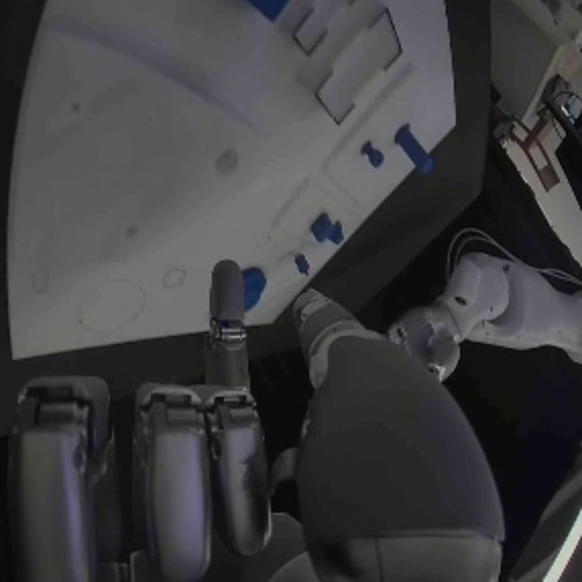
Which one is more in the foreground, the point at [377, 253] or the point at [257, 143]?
The point at [257, 143]
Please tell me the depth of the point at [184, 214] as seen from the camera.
~19.3 centimeters
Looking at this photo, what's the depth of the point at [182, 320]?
~30.2 centimeters
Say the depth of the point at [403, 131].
~26.0 centimeters
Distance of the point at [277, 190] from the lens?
~24.2 centimeters
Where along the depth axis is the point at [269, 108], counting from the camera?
~17.7 centimeters
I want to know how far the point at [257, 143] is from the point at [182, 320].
~18.8 centimeters
